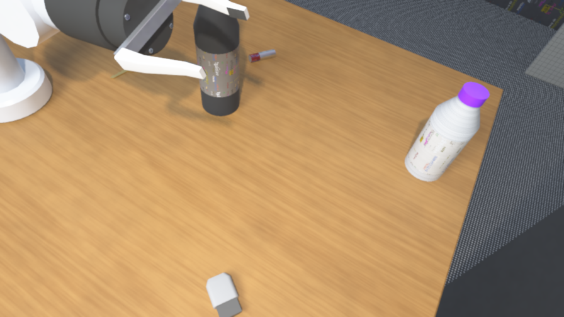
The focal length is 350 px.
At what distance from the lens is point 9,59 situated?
472 mm

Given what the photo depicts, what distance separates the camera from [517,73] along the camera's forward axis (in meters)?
2.12

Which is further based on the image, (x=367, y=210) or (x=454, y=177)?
(x=454, y=177)

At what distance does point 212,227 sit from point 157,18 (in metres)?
0.24

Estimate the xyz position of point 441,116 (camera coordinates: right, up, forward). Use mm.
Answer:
(199, 52, 432)

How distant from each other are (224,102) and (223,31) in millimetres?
117

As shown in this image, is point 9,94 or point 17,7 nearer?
point 17,7

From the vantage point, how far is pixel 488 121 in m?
0.60

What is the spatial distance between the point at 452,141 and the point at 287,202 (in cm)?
22.3

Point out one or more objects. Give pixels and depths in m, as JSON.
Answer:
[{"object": "plug", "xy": [223, 295], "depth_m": 0.368}, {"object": "battery", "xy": [262, 55], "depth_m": 0.631}, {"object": "bottle", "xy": [446, 133], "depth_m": 0.432}]

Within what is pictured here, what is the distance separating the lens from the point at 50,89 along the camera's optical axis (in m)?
0.53

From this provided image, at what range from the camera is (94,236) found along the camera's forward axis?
40.7 centimetres

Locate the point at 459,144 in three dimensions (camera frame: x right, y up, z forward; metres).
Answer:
(0.226, 0.018, 0.440)

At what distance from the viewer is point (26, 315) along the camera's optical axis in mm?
350

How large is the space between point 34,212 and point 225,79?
291 millimetres

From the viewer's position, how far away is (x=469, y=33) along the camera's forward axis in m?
2.36

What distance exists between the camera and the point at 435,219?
0.47 m

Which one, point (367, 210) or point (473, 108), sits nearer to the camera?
point (473, 108)
